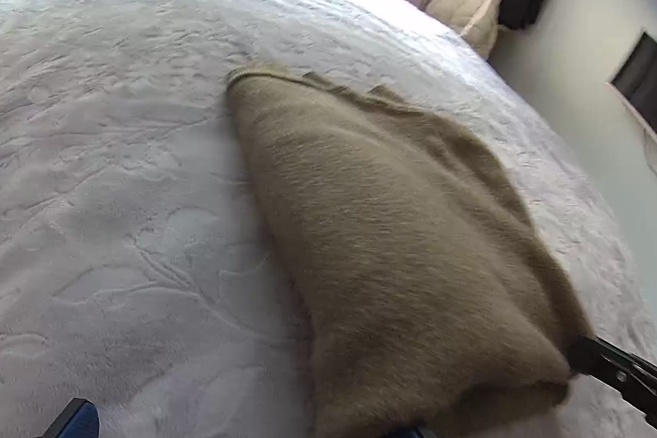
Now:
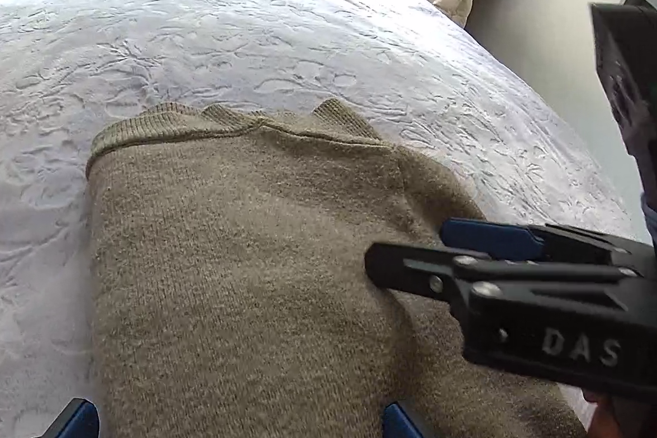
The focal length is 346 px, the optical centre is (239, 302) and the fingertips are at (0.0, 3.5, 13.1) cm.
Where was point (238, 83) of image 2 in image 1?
[314, 67]
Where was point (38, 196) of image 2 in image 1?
[182, 99]
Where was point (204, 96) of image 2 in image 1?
[294, 69]
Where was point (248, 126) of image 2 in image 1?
[335, 89]
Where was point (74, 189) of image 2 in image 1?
[209, 101]
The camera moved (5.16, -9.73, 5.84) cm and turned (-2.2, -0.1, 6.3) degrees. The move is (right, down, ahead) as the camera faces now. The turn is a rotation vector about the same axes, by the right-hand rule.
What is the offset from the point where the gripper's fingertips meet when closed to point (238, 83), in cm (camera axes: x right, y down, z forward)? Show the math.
In image 1: (314, 67)
Lens distortion: too large to triangulate
Estimated depth ≈ 22.7 cm
Right of the camera ≈ 0.0 cm
Down from the camera ≈ -16.8 cm
From the fingertips = (right, down, depth) - fingertips = (0.0, -16.8, 22.7) - (0.0, 3.5, 13.1) = (0.0, -20.3, 9.6) cm
Between the fingers? no
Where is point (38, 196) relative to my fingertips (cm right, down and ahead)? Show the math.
In image 1: (182, 99)
Lens distortion: too large to triangulate
Estimated depth ≈ 16.1 cm
Right of the camera ≈ -11.0 cm
Down from the camera ≈ -5.8 cm
From the fingertips = (right, down, depth) - fingertips = (-11.0, -5.8, 16.1) - (0.0, 3.5, 13.1) = (-11.0, -9.3, 3.0) cm
Between the fingers? no
